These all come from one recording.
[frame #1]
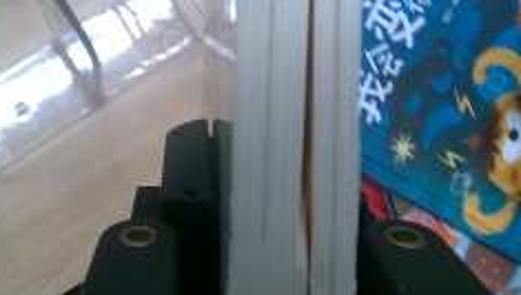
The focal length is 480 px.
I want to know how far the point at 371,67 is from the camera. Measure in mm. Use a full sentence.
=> The z-distance from the camera to the point at 371,67 is 312 mm.
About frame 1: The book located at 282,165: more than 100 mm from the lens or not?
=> No.
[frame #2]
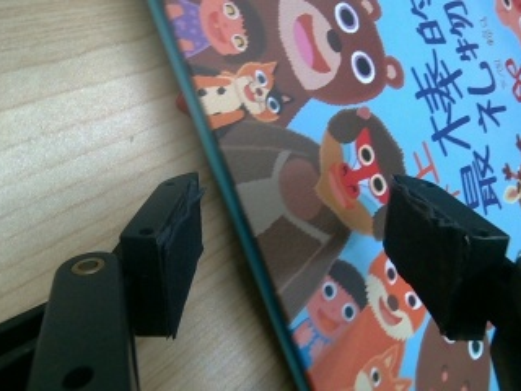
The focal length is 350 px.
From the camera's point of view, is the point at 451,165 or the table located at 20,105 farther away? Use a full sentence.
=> Of the table located at 20,105 and the point at 451,165, the more remote from the camera is the point at 451,165.
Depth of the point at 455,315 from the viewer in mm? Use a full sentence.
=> Relative to the camera, the point at 455,315 sits at a depth of 71 mm.
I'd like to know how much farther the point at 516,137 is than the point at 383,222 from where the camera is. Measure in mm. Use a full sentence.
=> The range offset of the point at 516,137 beyond the point at 383,222 is 64 mm.
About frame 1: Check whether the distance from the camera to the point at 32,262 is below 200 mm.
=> No.
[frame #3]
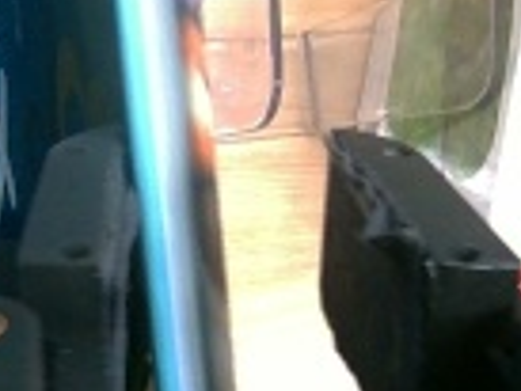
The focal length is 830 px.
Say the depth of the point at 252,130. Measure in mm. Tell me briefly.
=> The depth at the point at 252,130 is 379 mm.
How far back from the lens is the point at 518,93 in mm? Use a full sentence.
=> In camera coordinates, the point at 518,93 has a depth of 274 mm.
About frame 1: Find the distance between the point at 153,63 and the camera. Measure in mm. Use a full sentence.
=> In camera coordinates, the point at 153,63 has a depth of 297 mm.
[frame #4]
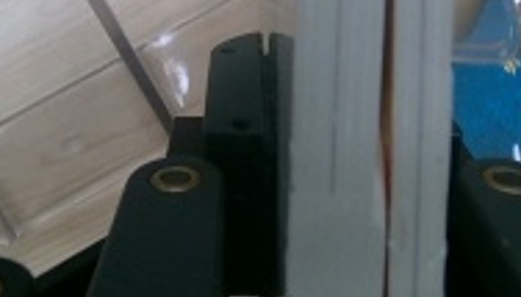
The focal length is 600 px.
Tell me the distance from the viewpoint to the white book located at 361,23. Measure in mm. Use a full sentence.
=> The white book located at 361,23 lies at roughly 62 mm from the camera.
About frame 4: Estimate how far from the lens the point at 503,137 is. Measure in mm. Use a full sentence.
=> Looking through the camera, the point at 503,137 is about 264 mm away.
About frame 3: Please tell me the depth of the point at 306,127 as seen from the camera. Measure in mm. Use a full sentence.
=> From the look of it, the point at 306,127 is 391 mm from the camera.
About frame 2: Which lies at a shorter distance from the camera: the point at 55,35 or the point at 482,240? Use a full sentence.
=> In the depth comparison of the point at 55,35 and the point at 482,240, the closer one is the point at 482,240.
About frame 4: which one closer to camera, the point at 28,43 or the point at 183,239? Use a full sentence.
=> Weighing the point at 28,43 against the point at 183,239 for camera distance, the nearer is the point at 183,239.
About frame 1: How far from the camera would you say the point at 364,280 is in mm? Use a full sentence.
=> The camera sees the point at 364,280 at a depth of 77 mm.
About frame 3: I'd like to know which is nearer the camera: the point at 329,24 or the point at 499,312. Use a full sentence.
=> Checking the point at 329,24 against the point at 499,312, the one with less depth is the point at 499,312.
